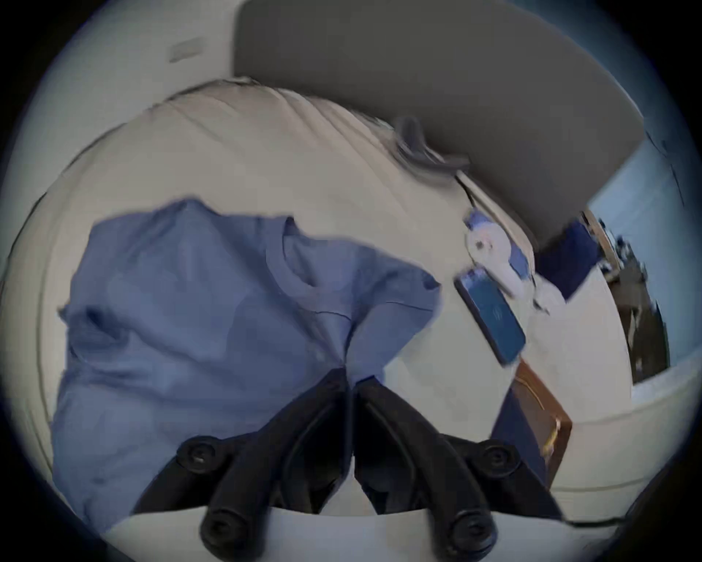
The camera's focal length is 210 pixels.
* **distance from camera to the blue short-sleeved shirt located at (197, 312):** 0.157 meters
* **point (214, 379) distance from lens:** 0.139 meters
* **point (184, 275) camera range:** 0.168 meters
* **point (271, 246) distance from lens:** 0.201 meters
